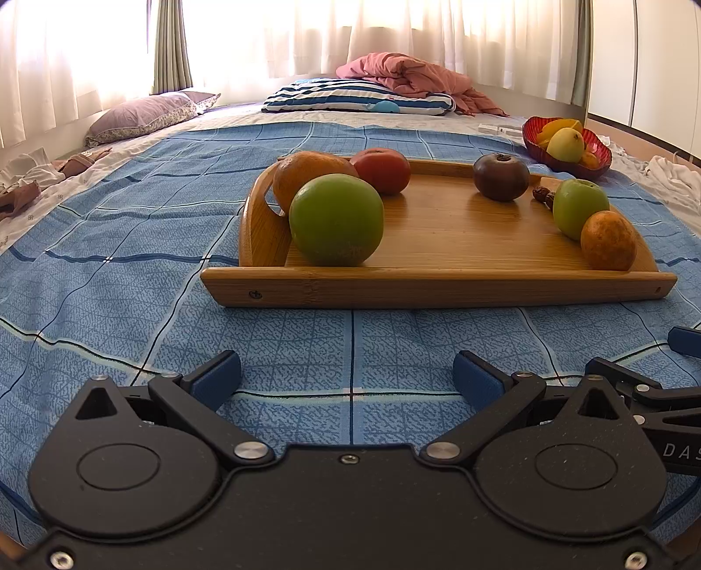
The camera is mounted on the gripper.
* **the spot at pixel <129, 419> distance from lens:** 60 mm
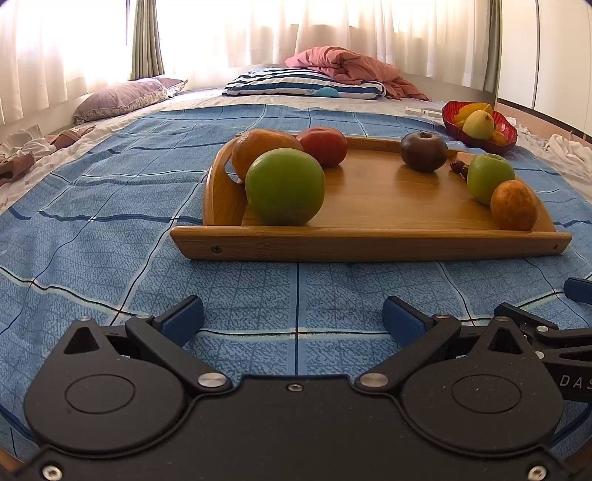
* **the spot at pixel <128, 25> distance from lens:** 1046 mm
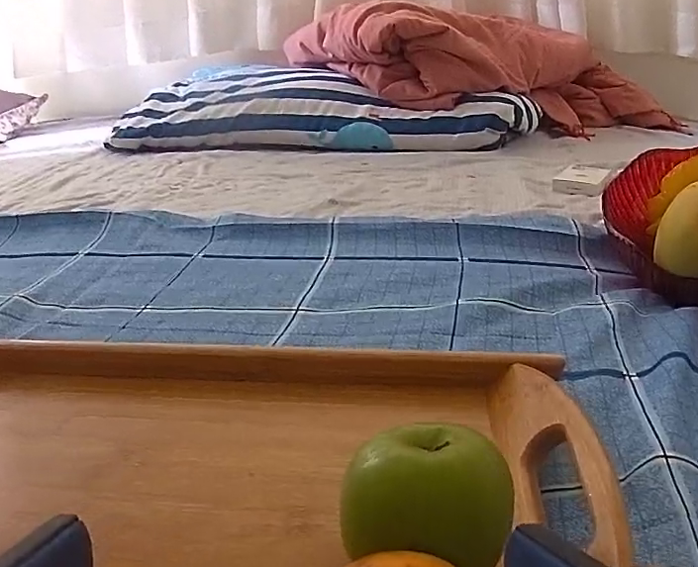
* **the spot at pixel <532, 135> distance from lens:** 1231 mm
